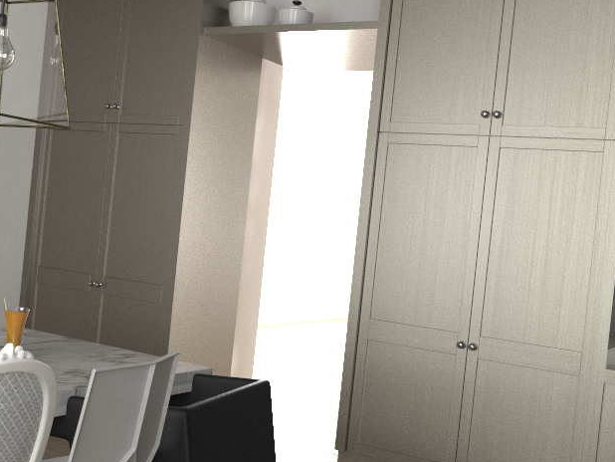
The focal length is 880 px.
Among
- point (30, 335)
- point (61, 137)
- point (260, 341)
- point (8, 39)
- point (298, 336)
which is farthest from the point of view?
point (298, 336)

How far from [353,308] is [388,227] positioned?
0.37 m

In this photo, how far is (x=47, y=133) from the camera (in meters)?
4.74

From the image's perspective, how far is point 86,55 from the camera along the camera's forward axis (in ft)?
15.2

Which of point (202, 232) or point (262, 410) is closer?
point (262, 410)

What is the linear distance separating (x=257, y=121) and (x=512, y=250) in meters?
1.87

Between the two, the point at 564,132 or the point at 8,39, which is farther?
the point at 564,132

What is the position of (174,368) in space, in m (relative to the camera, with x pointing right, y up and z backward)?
(-0.31, -0.32, -2.05)

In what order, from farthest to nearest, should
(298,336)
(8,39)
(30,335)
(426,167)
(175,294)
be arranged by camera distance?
1. (298,336)
2. (175,294)
3. (426,167)
4. (30,335)
5. (8,39)

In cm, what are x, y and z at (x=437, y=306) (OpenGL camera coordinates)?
(53, -31, -365)

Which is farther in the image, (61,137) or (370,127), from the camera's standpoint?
(61,137)

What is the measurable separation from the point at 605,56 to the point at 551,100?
24 centimetres

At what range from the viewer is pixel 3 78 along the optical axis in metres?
2.60

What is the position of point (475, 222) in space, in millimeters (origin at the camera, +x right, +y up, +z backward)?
(667, 34, -3577)

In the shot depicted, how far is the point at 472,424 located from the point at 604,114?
130 centimetres

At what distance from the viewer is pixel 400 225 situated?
3740 mm

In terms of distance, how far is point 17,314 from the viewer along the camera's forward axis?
94.8 inches

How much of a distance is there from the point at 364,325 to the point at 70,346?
1.37m

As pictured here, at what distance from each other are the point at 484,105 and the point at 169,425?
2.04 metres

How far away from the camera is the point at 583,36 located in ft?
11.2

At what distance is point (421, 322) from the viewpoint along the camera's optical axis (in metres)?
3.68

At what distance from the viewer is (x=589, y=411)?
3.32 meters

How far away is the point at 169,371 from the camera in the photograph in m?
2.04
